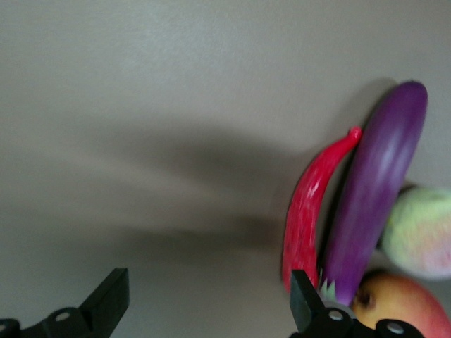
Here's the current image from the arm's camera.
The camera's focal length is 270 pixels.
the depth at the eggplant at (385, 149)? Answer: Around 19.8cm.
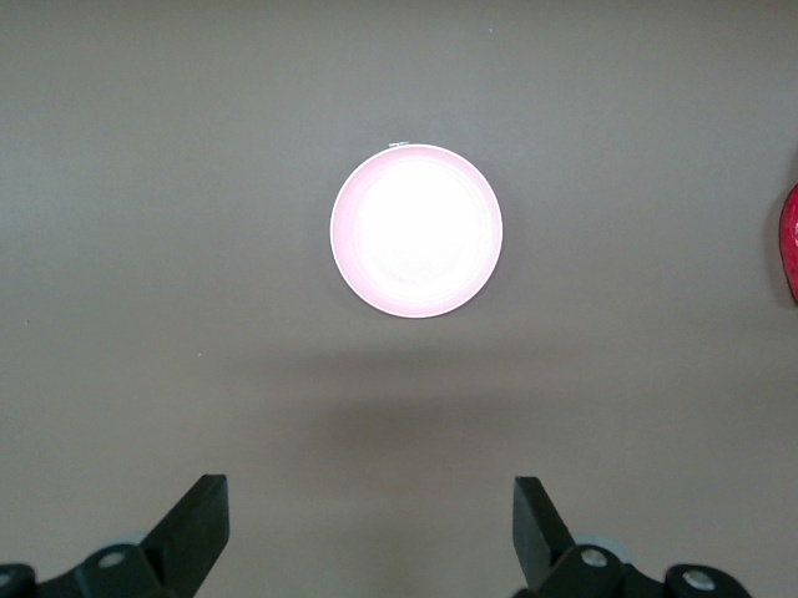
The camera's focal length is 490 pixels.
the depth at the pink plate at (417, 217)? Answer: Around 57.2cm.
